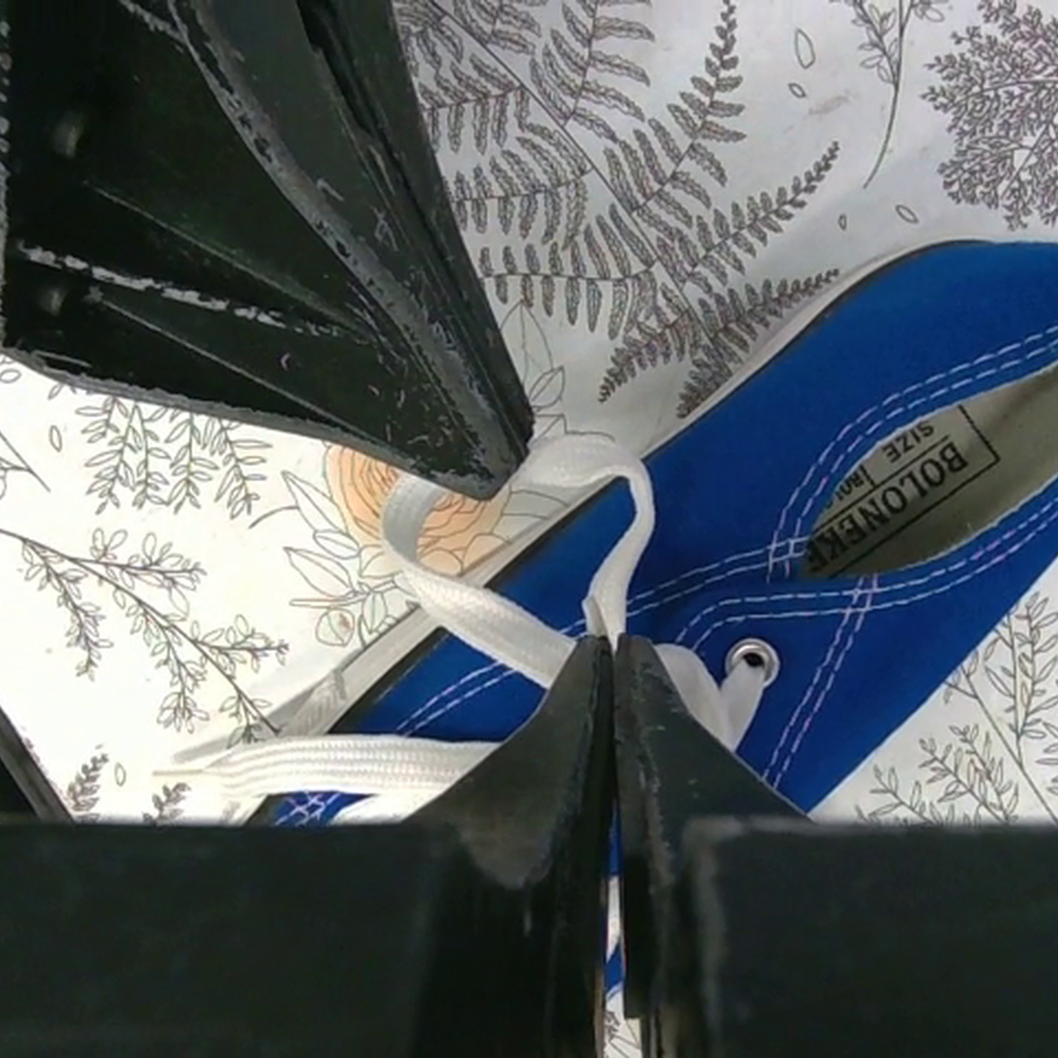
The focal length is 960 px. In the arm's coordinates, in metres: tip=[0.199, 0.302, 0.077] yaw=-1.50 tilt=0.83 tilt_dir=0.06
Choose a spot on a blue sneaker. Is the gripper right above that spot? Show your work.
Blue sneaker: pixel (873, 490)
Going straight down, the gripper lands at: (613, 604)
Offset right in the image ≈ 0.055 m
Offset up in the image ≈ 0.025 m
Image right, in the arm's axes = (cos(yaw), sin(yaw)) = (cos(-1.50), sin(-1.50)) = (0.071, -0.997)
Image up, in the arm's axes = (-sin(yaw), cos(yaw)) = (0.997, 0.071)
Move = offset right · image right + offset up · image up = 0.055 · (0.071, -0.997) + 0.025 · (0.997, 0.071) = (0.029, -0.053) m
Target = tip + move = (0.199, 0.302) + (0.029, -0.053) = (0.228, 0.249) m
Distance to move = √(0.029² + (-0.053)²) = 0.060 m
Lined up (within 0.02 m)? 0.060 ≥ 0.02, so no
